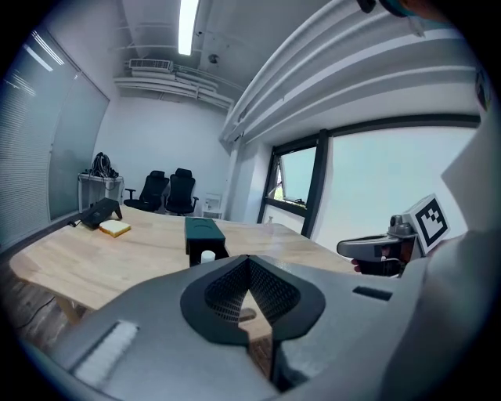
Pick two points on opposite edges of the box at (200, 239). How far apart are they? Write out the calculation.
True size: about 15.4 cm
Endpoints: (184, 242), (224, 235)
Size in the image = sqrt((224 - 184)^2 + (242 - 235)^2) = 41 px
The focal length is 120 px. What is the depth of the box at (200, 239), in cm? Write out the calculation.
Depth = focal length * true size / size in the image = 120 * 15.4 / 41 = 45.1 cm
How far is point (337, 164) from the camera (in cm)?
98.8
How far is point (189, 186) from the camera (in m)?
2.302
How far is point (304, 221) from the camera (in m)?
1.149
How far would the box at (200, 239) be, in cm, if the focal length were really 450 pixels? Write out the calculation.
Depth = focal length * true size / size in the image = 450 * 15.4 / 41 = 169.0 cm
